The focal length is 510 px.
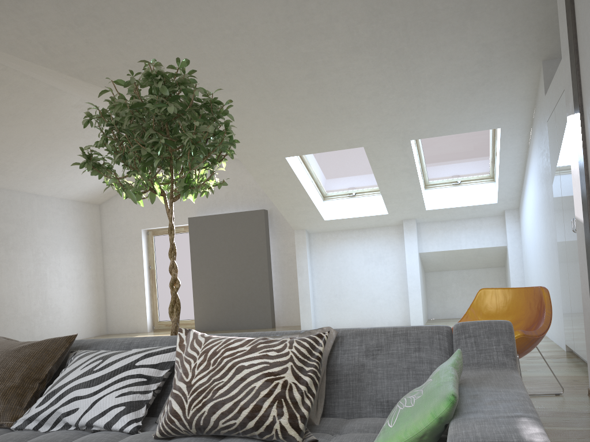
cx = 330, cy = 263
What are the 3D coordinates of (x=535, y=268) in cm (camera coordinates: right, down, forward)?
(262, 7, 654)

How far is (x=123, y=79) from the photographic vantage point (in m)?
5.42

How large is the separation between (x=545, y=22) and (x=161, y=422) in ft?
15.4

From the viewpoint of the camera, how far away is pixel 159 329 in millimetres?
10766

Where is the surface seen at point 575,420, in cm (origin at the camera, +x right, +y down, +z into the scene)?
(135, 86, 281)

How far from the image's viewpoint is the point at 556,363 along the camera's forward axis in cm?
441

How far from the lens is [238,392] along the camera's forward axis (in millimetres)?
1528

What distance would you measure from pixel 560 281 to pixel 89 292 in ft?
29.6

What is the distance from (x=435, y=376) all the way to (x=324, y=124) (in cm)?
508

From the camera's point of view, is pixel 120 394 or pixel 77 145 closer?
pixel 120 394

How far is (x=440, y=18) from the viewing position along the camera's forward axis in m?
4.58

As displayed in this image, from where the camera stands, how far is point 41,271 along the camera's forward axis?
30.5ft

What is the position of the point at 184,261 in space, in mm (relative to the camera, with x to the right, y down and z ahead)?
(-3032, -38, 10638)

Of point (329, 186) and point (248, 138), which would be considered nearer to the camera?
point (248, 138)

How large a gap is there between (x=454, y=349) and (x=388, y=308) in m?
6.72

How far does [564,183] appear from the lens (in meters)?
4.36

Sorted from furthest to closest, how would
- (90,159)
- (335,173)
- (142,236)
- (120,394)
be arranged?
(142,236) > (335,173) > (90,159) > (120,394)

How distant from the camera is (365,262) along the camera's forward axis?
8.57 metres

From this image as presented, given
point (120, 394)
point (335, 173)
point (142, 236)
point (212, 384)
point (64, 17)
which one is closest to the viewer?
point (212, 384)

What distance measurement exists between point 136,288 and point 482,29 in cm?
853

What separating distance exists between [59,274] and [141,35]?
6.37 meters

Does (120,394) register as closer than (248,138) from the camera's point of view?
Yes

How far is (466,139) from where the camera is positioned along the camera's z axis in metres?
6.85
